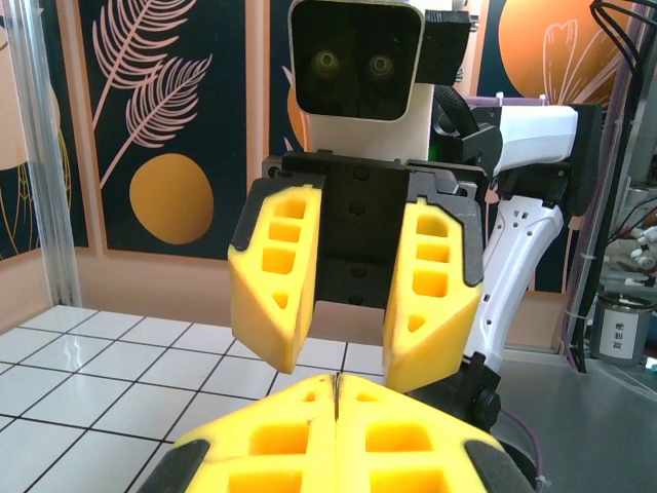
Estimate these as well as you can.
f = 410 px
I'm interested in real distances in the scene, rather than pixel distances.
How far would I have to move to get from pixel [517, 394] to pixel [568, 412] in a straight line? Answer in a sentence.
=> In the real scene, pixel [517, 394] and pixel [568, 412] are separated by 6.8 centimetres, point to point.
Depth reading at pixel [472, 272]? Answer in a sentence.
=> The distance from the camera to pixel [472, 272] is 12.4 centimetres.
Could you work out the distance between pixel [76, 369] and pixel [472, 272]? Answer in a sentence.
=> The segment joining pixel [76, 369] and pixel [472, 272] has a length of 68.1 centimetres.
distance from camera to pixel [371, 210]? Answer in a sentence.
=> The scene depth at pixel [371, 210] is 17.0 centimetres.
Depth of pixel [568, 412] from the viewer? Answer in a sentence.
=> Pixel [568, 412] sits 58.2 centimetres from the camera.
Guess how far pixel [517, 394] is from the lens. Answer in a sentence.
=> The camera sees pixel [517, 394] at a depth of 61.6 centimetres.
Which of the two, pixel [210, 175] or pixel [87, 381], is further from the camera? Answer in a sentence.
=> When pixel [210, 175] and pixel [87, 381] are compared by camera distance, the farther is pixel [210, 175].
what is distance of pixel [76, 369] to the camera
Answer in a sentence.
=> The camera is separated from pixel [76, 369] by 62.1 centimetres.
